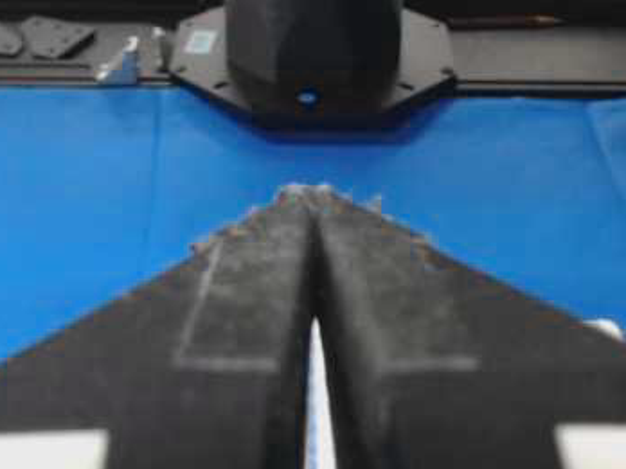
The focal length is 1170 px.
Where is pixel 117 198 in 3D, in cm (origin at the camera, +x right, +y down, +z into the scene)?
(-11.6, -2.1, 69.4)

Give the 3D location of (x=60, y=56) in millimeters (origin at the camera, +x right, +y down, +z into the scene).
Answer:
(-186, -131, 850)

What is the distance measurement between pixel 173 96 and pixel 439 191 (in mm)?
214

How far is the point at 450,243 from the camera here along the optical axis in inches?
25.85

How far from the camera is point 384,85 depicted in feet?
2.527

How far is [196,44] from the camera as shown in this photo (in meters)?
0.824

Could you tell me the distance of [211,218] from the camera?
0.677 m

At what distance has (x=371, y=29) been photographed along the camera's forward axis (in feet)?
2.473

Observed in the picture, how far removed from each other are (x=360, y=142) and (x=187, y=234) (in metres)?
0.146

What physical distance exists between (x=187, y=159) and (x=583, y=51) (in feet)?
1.046

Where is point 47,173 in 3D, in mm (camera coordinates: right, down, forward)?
(-164, -38, 717)

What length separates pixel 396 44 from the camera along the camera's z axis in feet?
2.581

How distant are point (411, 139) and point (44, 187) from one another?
234 millimetres

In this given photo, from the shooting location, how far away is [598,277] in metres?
0.632

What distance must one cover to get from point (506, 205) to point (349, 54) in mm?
149

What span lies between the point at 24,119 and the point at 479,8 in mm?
361

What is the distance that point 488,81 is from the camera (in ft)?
2.671

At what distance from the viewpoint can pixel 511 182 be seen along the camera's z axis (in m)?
0.712
